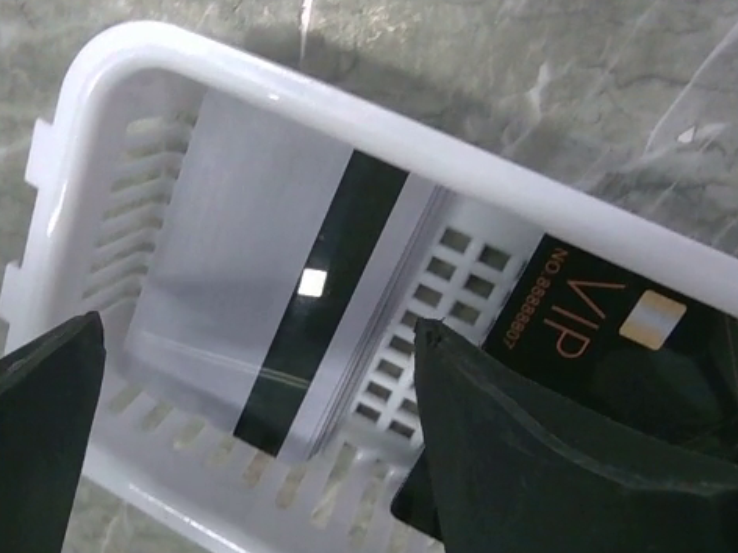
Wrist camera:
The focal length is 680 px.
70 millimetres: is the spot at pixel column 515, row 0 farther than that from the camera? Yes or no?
yes
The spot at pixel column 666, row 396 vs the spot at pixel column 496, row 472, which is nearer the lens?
the spot at pixel column 496, row 472
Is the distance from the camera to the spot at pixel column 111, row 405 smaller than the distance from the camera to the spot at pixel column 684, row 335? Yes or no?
no
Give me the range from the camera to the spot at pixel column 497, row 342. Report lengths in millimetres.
roughly 154 millimetres
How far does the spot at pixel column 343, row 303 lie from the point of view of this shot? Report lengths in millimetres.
roughly 160 millimetres
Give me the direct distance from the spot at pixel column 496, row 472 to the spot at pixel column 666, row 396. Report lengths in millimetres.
roughly 72 millimetres
